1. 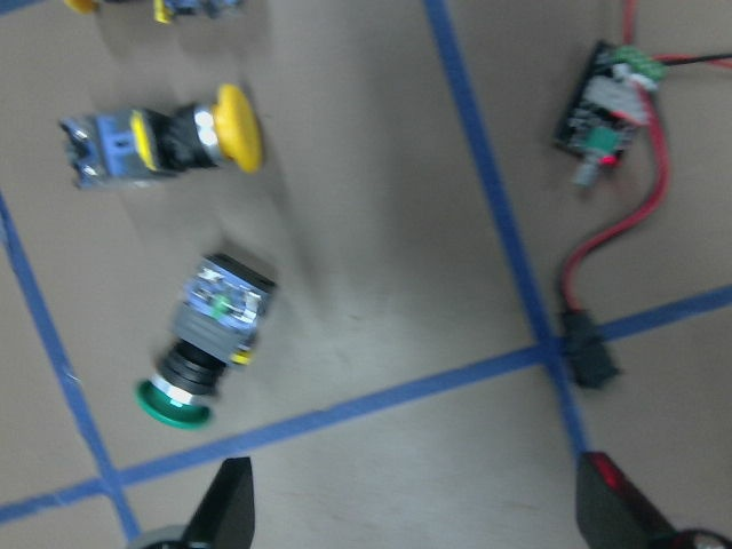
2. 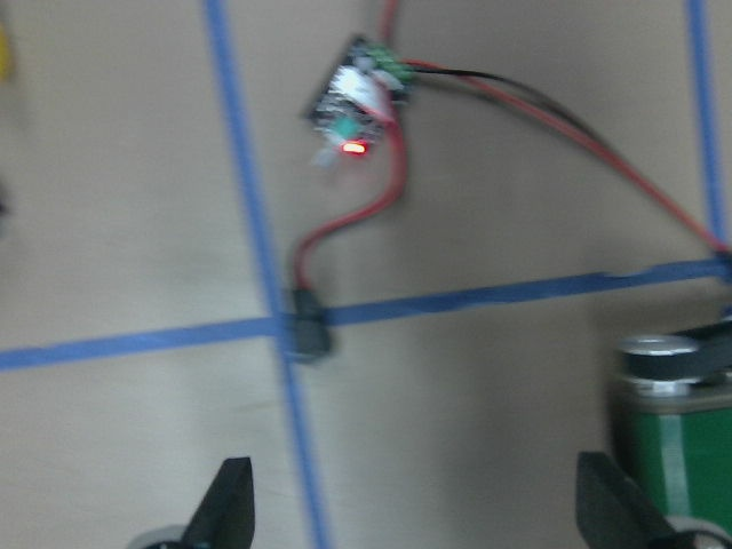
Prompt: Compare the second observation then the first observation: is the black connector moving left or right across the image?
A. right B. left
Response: A

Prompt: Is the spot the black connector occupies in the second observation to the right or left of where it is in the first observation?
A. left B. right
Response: A

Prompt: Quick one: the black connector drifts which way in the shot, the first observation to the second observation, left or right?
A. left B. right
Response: A

